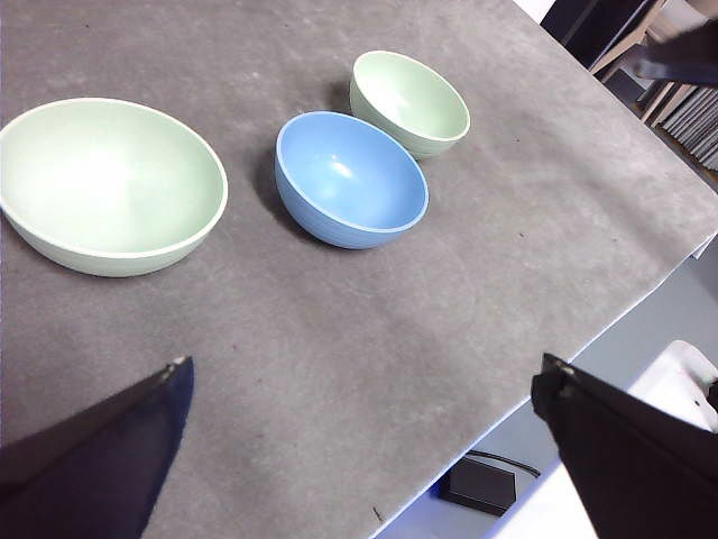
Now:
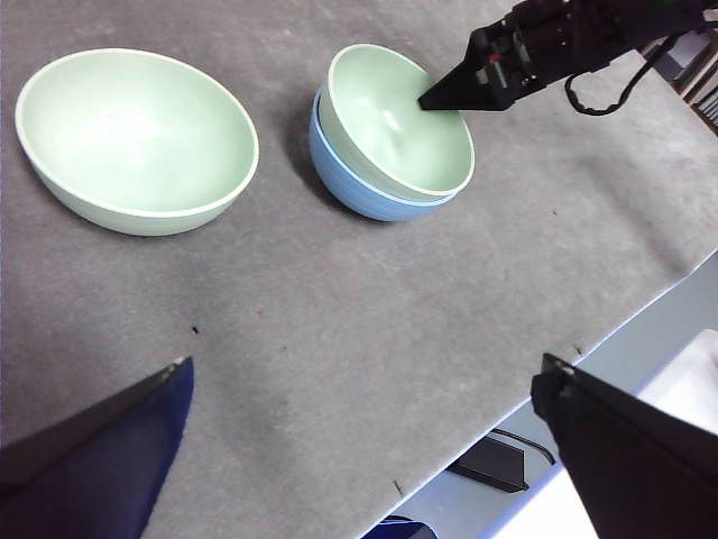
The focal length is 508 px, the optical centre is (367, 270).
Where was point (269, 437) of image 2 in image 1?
[246, 470]
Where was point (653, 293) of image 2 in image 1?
[621, 308]
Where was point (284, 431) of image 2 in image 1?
[261, 464]
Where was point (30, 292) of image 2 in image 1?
[4, 338]
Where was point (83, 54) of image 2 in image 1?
[53, 105]
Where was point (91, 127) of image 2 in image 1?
[62, 174]
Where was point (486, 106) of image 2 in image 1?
moved
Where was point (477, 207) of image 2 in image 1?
[446, 232]
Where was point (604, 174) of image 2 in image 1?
[567, 195]
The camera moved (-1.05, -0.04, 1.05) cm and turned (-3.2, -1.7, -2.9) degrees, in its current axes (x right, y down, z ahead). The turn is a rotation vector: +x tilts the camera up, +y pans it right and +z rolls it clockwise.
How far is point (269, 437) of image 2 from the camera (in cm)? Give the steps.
Match in image 1: (246, 470)
Lens distortion: small
Without the rotation = (246, 470) rotated by (3.2, 1.7, 2.9) degrees = (255, 431)
Parallax in x = 255 - 269 = -14 px
Pixels from centre = 255 - 367 = -112 px
Depth = (focal length * move right - pixels from centre * move ahead) / parallax = (508 * (-1.05) - (-112) * 1.05) / (-14) = (-533.4 - (-117.6)) / (-14) = -415.8 / (-14) = 29.7 cm
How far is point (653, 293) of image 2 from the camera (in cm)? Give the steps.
Match in image 1: (621, 308)
Lens distortion: small
Without the rotation = (621, 308) rotated by (3.2, 1.7, 2.9) degrees = (638, 293)
Parallax in x = 638 - 653 = -15 px
Pixels from centre = 638 - 367 = 271 px
Depth = (focal length * move right - pixels from centre * move ahead) / parallax = (508 * (-1.05) - 271 * 1.05) / (-15) = (-533.4 - 284.55) / (-15) = -817.95 / (-15) = 54.5 cm
